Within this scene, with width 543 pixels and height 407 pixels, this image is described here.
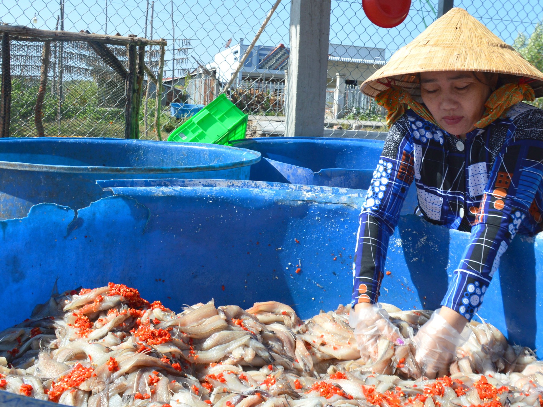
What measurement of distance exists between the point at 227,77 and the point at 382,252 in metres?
13.9

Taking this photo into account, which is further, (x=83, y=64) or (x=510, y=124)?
(x=83, y=64)

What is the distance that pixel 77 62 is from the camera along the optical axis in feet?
18.5

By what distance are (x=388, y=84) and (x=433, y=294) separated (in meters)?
0.96

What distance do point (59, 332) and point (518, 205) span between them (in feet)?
5.79

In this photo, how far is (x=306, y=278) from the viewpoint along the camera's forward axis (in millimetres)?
2393

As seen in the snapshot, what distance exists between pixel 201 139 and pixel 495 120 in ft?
9.55

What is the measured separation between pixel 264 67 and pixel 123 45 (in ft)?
15.3

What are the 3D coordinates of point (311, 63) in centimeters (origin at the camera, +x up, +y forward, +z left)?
(129, 452, -37)

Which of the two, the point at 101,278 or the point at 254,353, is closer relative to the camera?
the point at 254,353

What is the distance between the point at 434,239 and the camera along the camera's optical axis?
2.11 metres

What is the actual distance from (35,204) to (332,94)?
46.8ft

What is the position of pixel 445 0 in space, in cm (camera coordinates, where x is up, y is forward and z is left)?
(189, 455, -163)

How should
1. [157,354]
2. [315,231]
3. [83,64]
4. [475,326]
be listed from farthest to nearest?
[83,64], [315,231], [475,326], [157,354]

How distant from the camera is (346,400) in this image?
1.49 meters

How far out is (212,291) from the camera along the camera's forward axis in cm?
239

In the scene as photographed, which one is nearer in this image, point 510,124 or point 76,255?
point 510,124

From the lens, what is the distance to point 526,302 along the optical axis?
188 centimetres

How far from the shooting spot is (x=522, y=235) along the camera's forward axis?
1855 millimetres

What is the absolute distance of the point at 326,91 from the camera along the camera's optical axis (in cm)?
472

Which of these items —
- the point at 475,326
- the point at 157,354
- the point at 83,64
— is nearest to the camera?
the point at 157,354

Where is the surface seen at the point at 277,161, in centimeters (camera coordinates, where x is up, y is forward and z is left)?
(33, 383, -5)

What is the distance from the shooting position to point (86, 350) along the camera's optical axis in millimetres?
1675
